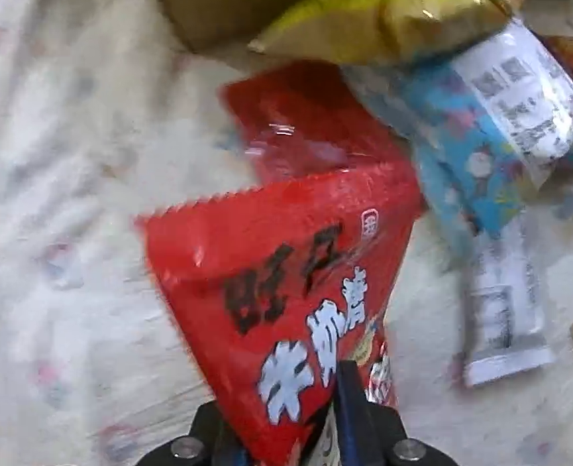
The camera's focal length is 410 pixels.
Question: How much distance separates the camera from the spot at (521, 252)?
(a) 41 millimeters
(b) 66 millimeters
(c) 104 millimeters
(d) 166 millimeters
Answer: d

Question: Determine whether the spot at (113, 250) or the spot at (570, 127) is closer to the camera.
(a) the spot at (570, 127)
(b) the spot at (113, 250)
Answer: a

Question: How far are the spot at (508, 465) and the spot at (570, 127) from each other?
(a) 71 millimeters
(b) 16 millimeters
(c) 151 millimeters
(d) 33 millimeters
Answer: c

